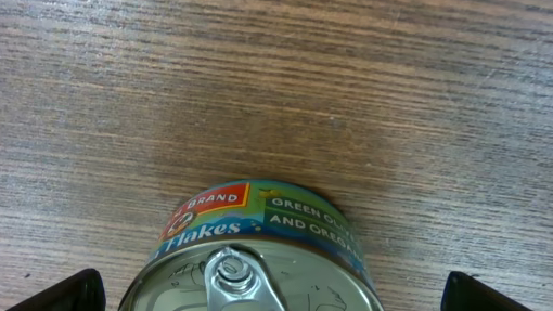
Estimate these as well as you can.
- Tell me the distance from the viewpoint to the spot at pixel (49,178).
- That's 5 in.
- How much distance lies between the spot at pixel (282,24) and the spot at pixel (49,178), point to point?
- Around 4 in.
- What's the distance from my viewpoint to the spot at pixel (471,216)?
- Estimated at 5 in.
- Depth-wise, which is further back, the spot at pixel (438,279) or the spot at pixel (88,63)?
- The spot at pixel (438,279) is the more distant one.
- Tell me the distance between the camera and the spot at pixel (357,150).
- Close to 4 in.
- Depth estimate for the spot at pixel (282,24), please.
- 4 in from the camera.
